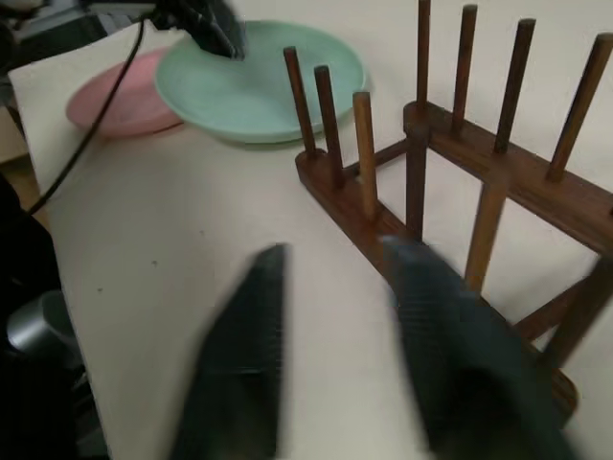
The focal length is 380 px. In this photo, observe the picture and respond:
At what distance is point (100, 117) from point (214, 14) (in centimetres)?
24.1

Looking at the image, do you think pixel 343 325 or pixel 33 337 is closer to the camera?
pixel 343 325

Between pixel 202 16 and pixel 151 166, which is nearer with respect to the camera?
pixel 202 16

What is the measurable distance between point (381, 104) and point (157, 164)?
0.204 m

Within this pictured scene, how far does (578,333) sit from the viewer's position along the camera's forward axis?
108mm

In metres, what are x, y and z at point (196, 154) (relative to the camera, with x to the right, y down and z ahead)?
(-0.092, -0.067, 0.333)

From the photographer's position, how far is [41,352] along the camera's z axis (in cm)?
33.5

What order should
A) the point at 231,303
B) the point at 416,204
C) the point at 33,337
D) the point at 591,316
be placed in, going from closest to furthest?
1. the point at 231,303
2. the point at 591,316
3. the point at 416,204
4. the point at 33,337

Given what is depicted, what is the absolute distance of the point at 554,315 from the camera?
17.1 centimetres

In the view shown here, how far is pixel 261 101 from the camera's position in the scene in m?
0.370

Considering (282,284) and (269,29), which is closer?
(282,284)

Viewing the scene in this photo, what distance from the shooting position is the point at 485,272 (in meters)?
0.132

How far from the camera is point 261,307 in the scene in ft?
0.235

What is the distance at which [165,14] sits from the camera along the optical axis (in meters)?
0.241

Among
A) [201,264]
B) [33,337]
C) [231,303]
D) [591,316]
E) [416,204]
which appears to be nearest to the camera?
[231,303]

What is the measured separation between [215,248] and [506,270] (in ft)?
0.578

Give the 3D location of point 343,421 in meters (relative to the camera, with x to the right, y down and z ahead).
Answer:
(0.018, 0.084, 0.166)

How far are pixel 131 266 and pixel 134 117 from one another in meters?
0.213

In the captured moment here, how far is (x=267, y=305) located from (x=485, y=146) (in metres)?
0.233

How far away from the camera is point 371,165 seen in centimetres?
19.1

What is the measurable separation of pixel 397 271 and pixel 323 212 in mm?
178

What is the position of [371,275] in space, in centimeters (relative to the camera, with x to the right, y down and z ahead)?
(4.0, 2.6, 21.6)

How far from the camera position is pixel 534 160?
23.5cm
